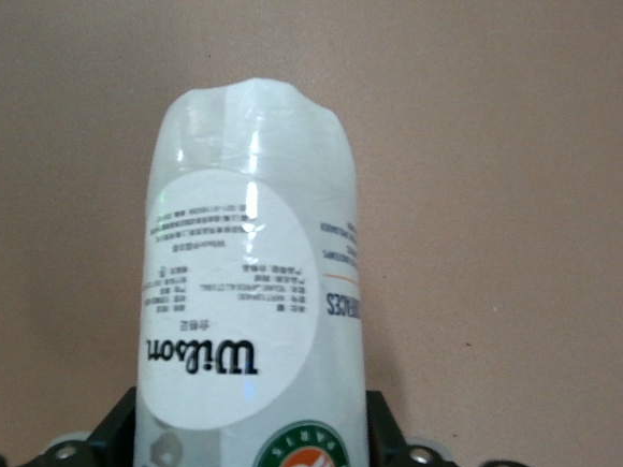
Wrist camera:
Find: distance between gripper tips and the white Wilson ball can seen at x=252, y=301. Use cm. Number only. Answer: 8.1
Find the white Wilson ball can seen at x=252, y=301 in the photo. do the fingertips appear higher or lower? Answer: lower
